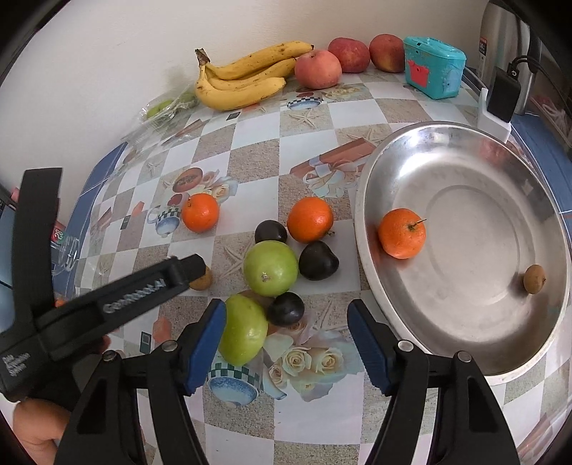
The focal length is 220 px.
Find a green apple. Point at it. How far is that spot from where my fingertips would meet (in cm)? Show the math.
Where the fingertips would meet: at (286, 306), depth ≈ 12.9 cm
Green apple: at (271, 264), depth ≈ 13.4 cm
Forward = object depth - fingertip depth = 13.4 - 12.9 = 0.5 cm
Right of the fingertips ≈ -1.0 cm
Down from the fingertips ≈ -2.6 cm
Straight-line distance = sqrt(forward^2 + right^2 + down^2) = sqrt(0.5^2 + (-1.0)^2 + (-2.6)^2) = 2.8 cm
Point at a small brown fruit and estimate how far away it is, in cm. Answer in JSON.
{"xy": [203, 283], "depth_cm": 17.9}
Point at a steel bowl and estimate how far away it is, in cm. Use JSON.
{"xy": [467, 223], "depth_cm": 14.4}
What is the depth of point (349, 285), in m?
0.159
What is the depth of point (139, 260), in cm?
23.9
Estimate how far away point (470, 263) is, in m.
0.133
